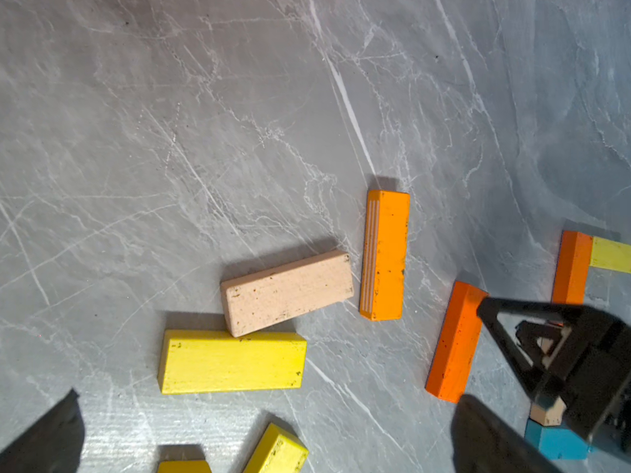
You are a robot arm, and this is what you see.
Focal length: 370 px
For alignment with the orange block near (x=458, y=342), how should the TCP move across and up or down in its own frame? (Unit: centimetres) Go 15.2 centimetres right and 14.0 centimetres down.
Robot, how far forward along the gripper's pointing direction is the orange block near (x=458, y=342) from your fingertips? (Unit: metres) The orange block near (x=458, y=342) is 0.160 metres ahead.
